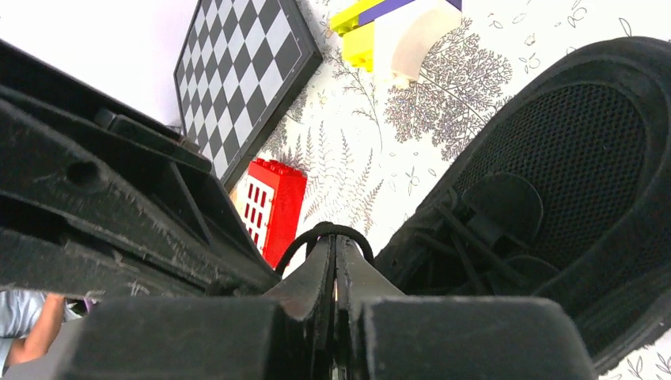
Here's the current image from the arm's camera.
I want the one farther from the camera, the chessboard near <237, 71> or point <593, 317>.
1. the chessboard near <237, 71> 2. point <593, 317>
1. the chessboard near <237, 71>
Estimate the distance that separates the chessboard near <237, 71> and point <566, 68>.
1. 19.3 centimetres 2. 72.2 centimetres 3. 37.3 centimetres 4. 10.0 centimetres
3. 37.3 centimetres
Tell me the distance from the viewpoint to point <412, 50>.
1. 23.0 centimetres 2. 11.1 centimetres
1. 23.0 centimetres
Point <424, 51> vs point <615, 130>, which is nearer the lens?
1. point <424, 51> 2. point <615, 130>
2. point <615, 130>
